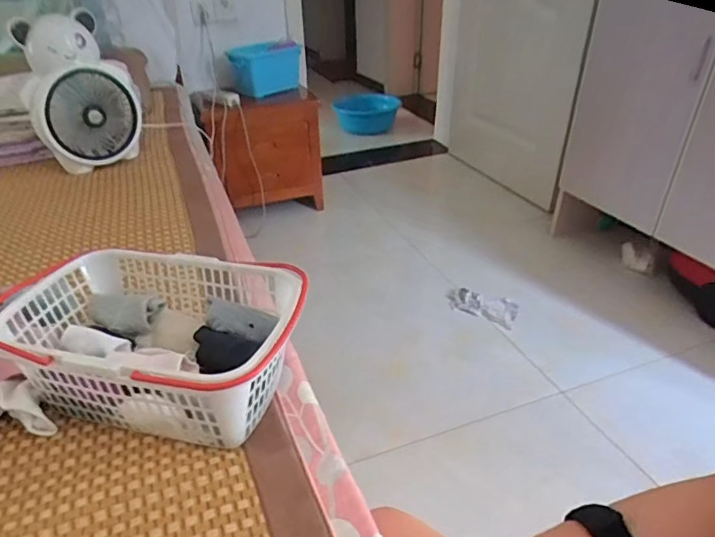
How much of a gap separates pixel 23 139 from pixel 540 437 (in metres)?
1.412

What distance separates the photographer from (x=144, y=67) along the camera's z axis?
1.861 m

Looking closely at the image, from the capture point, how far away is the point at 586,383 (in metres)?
1.306

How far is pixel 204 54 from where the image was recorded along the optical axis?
214.9 centimetres

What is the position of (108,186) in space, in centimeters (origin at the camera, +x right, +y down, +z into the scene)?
(-53.2, -17.4, 106.0)

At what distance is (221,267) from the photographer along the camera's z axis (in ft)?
1.830

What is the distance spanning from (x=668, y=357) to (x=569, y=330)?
24.2cm

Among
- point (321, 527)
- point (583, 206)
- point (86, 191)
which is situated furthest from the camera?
point (583, 206)

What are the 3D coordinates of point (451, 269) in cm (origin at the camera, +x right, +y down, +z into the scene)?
(32.4, 0.4, 176.5)

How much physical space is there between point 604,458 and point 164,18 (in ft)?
6.361

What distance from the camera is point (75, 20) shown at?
107.3 centimetres

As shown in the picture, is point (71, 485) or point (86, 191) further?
point (86, 191)

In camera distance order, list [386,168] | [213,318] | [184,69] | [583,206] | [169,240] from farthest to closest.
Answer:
[386,168]
[184,69]
[583,206]
[169,240]
[213,318]

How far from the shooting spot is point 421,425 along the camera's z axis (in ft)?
4.111

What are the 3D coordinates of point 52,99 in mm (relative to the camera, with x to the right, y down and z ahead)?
(-675, -372, 1099)

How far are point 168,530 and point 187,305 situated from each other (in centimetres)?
26.3

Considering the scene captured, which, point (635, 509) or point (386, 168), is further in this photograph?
point (386, 168)

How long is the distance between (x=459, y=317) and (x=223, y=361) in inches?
43.62

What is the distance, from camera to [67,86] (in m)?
1.083

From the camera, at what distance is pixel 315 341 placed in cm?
142.7

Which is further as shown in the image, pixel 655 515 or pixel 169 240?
pixel 169 240

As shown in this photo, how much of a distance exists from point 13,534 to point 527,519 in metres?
0.916

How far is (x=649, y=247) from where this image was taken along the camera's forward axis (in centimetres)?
164.8
